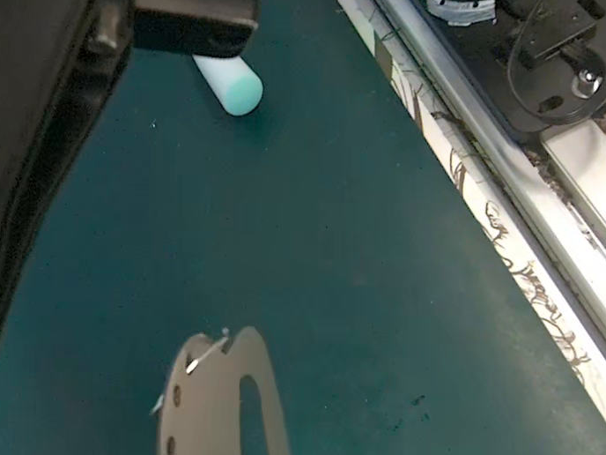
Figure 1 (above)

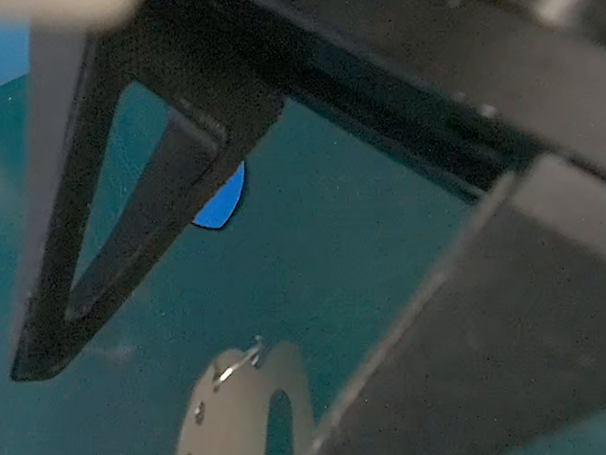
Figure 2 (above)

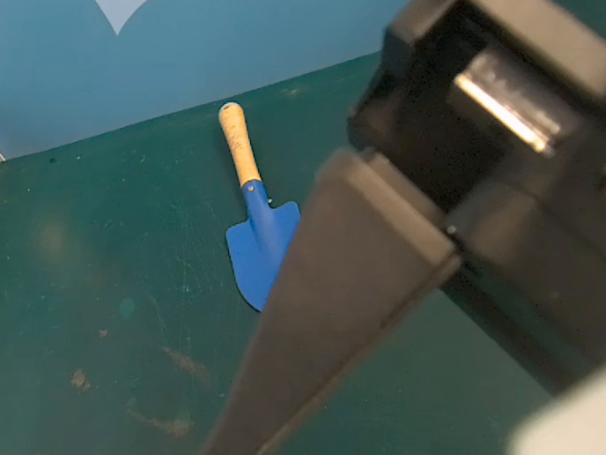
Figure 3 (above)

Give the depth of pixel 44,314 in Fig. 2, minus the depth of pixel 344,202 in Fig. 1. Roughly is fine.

-0.23 m

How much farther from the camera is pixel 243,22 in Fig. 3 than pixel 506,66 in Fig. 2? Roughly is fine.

0.53 m

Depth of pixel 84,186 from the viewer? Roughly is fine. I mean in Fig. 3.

0.59 m

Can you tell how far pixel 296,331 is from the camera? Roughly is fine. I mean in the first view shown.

0.32 m

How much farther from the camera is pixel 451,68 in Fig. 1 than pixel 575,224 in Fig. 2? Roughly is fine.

0.29 m

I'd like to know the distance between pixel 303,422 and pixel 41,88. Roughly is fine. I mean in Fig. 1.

0.25 m

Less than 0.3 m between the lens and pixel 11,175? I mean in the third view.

no

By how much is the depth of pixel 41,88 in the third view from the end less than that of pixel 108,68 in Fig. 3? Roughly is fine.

0.55 m

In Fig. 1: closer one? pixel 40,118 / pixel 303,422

pixel 40,118

